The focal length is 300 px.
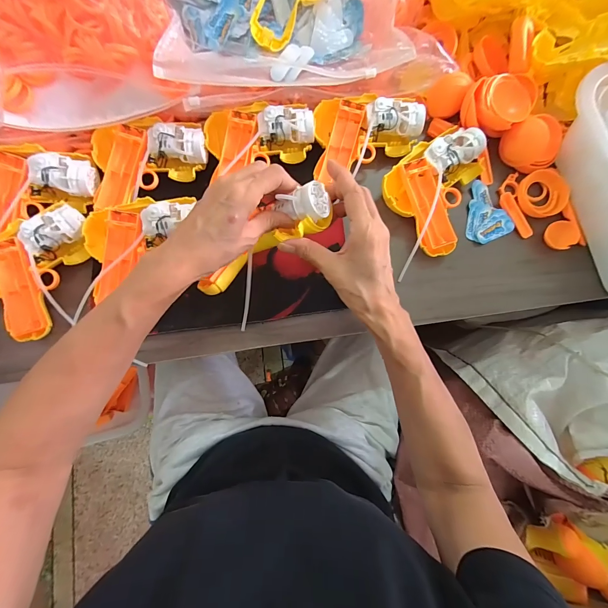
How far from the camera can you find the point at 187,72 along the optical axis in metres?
0.331

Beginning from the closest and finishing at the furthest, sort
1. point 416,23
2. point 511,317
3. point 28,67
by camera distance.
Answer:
point 28,67 < point 416,23 < point 511,317

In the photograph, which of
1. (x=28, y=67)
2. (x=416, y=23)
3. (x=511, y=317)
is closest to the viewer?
(x=28, y=67)

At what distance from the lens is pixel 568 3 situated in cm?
37.8

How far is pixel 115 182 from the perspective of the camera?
0.378 metres

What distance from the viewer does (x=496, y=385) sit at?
1.340 ft

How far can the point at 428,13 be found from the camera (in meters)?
0.404

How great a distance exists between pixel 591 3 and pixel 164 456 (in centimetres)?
80.3

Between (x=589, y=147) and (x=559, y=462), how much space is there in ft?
1.218

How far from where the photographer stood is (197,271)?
260 millimetres

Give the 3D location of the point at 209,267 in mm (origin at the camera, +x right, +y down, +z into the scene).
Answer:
(-82, -32, 265)

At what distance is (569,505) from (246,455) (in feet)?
1.267

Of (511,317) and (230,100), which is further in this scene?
(511,317)

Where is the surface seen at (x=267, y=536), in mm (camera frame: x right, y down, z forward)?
(-26, 166, 218)

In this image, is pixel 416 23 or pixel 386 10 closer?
pixel 386 10

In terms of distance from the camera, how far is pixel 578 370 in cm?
39.7

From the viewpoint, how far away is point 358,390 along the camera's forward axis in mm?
466

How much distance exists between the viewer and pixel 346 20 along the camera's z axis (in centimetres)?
36.1

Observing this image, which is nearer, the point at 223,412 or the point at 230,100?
the point at 230,100

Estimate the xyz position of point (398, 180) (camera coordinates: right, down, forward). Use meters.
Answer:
(0.119, -0.156, 0.385)

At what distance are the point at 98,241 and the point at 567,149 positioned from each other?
58.3 centimetres

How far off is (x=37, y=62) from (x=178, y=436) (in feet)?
1.597

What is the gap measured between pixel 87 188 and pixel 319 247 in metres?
0.296
